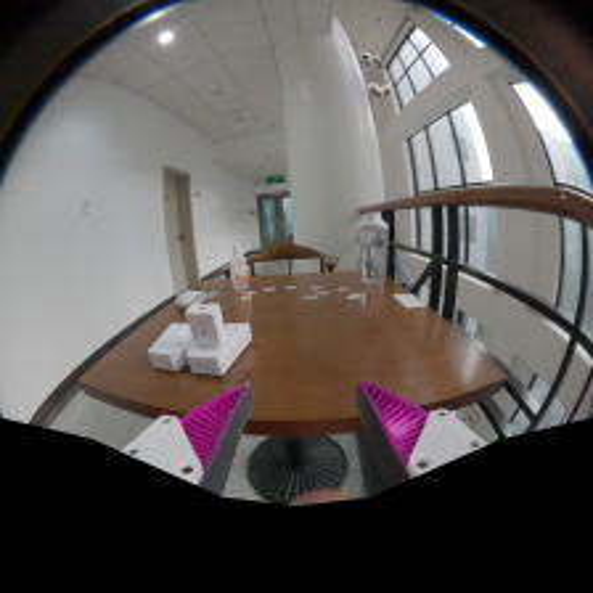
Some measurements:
Range to the long brown wooden table at (313,358)?
0.330m
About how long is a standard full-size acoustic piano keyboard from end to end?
A full-size piano keyboard is about 1.2 metres long.
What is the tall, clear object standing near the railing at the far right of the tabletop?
It is a clear plastic bottle.
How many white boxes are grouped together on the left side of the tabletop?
There are three white boxes.
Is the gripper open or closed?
The gripper is open.
I want to know how far the spot at pixel (244,297) is from the camera.
0.633m
